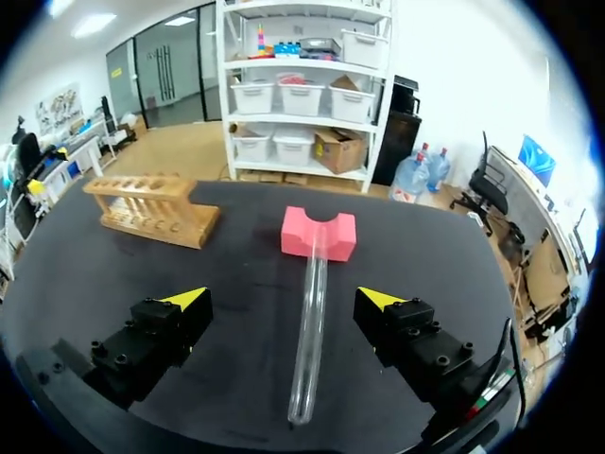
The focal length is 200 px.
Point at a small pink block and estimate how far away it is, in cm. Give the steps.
Position in the image: (299, 229)
Endpoints: (281, 229), (355, 239)
Apparent span = √((355 - 281)² + (239 - 229)²) = 75 px
True span ≈ 8.1 cm
Depth = focal length · true span / apparent span = 200 · 8.1 / 75 = 21.6 cm
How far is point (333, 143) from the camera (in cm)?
128.0
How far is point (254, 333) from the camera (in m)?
0.167
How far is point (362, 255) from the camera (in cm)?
23.7
